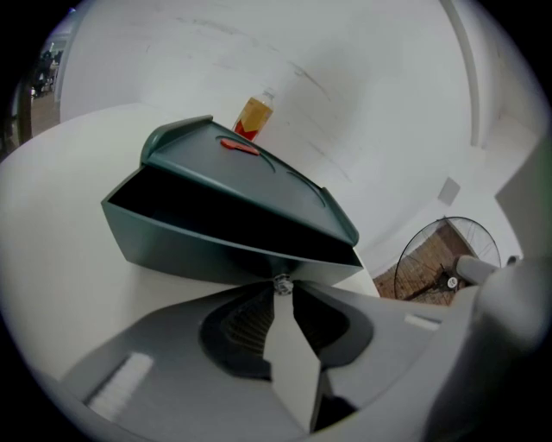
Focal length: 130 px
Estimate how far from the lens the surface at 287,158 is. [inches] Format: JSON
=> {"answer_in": 16.1}
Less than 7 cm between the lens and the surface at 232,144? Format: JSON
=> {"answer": false}
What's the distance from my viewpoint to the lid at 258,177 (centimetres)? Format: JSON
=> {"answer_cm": 12.1}
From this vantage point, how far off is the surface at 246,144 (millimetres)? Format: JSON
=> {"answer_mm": 167}
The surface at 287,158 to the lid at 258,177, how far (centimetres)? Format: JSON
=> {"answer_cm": 33.8}
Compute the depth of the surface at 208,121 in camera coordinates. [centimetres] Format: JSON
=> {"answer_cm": 13.3}
